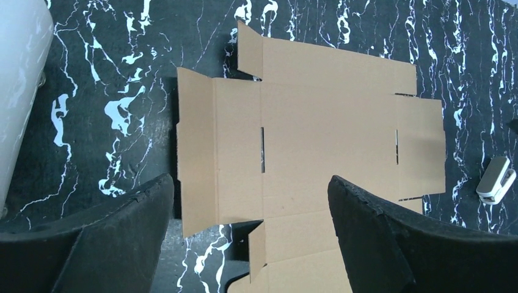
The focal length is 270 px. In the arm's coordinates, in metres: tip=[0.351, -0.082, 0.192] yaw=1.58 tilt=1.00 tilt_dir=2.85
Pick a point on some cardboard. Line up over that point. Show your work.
Cardboard: at (297, 127)
Going straight down, the gripper lands at: (194, 173)
Gap right in the picture ≈ 0.147 m
Gap up in the picture ≈ 0.061 m
Picture right, in the arm's axes = (cos(yaw), sin(yaw)) = (cos(1.58), sin(1.58)) = (-0.009, 1.000)
Picture up, in the arm's axes = (-sin(yaw), cos(yaw)) = (-1.000, -0.009)
Move = gap right * picture right + gap up * picture up = 0.147 * (-0.009, 1.000) + 0.061 * (-1.000, -0.009) = (-0.062, 0.146) m
Target = tip + move = (0.351, -0.082) + (-0.062, 0.146) = (0.289, 0.064) m
Distance to move = sqrt((-0.062)^2 + 0.146^2) = 0.159 m
Lined up already (within 0.02 m)? 0.159 >= 0.02, so no
